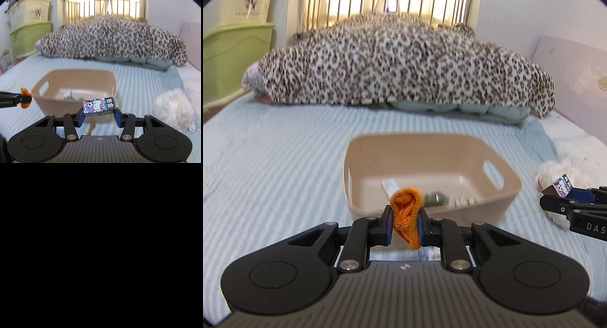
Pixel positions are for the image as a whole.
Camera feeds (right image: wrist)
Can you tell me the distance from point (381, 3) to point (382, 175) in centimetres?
191.0

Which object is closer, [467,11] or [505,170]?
[505,170]

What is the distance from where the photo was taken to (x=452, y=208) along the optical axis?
228mm

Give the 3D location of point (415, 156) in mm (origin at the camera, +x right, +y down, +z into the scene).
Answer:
(22, -17, 418)

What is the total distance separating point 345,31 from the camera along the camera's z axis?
2.222 feet

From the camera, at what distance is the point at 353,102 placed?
71.4 cm

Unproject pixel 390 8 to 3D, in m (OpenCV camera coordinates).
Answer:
(-0.154, -1.590, 1.431)

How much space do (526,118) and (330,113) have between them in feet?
3.016

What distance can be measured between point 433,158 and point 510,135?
488 millimetres

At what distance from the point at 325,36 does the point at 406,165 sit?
0.735 m

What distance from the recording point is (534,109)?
0.768m

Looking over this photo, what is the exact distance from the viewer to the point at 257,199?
30.9 cm

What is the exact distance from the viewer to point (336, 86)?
2.214 feet

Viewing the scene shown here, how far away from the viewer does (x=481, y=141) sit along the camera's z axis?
0.406m

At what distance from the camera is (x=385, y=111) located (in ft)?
2.369

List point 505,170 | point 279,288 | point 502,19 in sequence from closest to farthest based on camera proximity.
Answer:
point 279,288 < point 505,170 < point 502,19

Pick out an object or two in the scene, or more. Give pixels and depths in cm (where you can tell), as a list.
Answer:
- white box [388, 186]: 40.1 cm
- pink headboard [577, 76]
- beige plastic bin [503, 199]: 26.1 cm

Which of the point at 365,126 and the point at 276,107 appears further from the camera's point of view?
the point at 276,107
